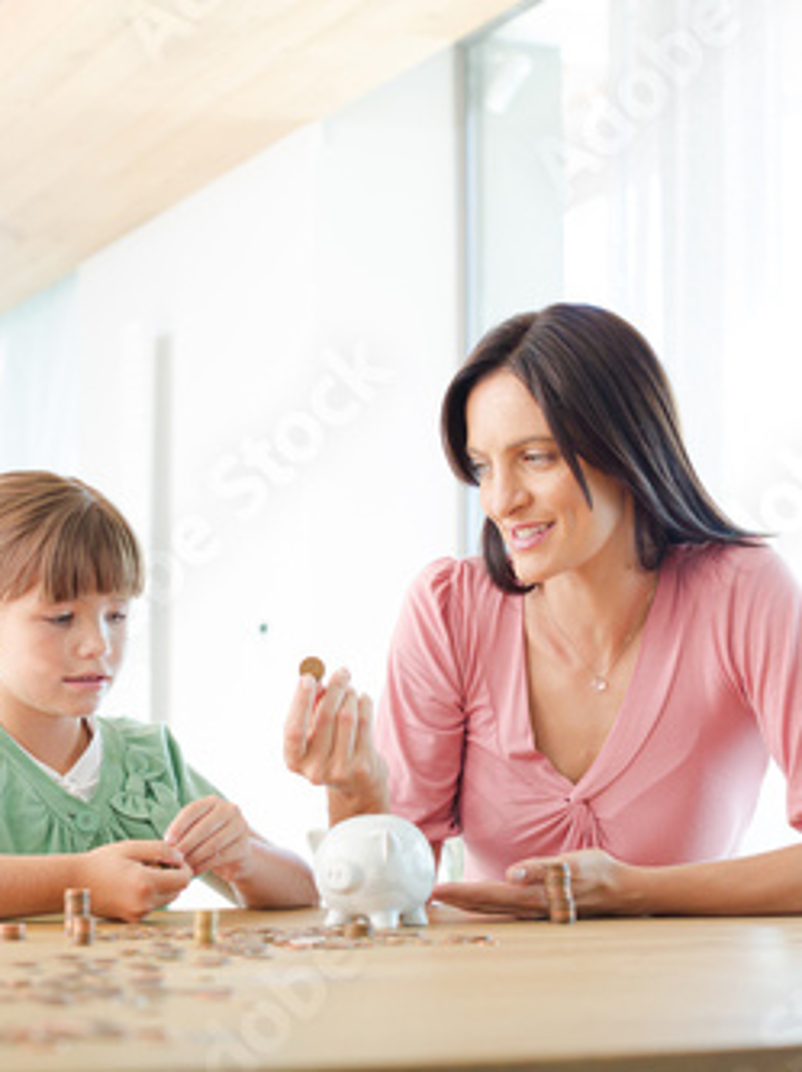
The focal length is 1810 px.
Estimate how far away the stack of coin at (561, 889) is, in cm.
140.1
